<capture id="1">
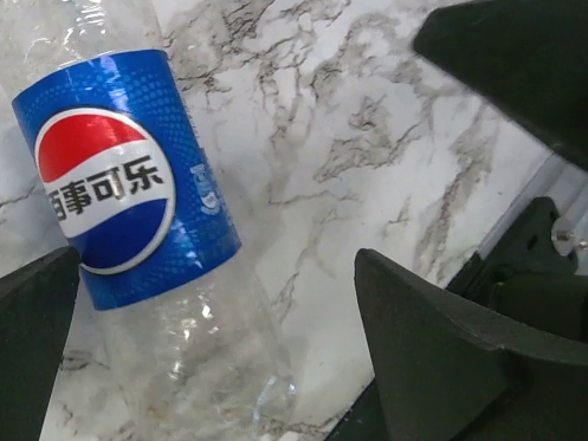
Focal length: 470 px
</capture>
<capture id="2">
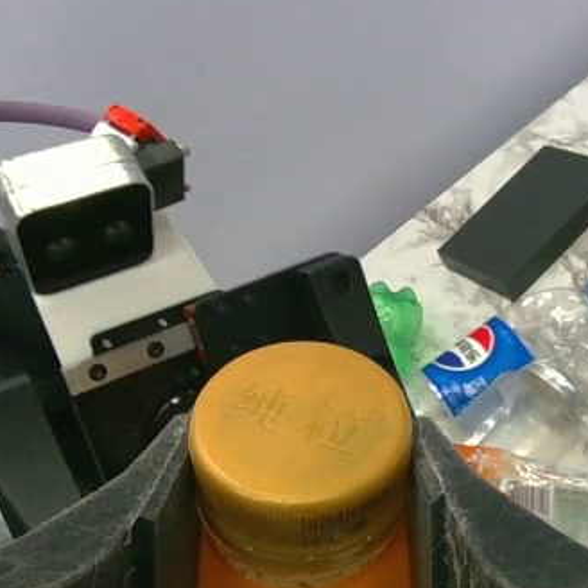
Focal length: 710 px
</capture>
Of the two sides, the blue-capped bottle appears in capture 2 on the right.
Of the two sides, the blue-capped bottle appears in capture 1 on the left.
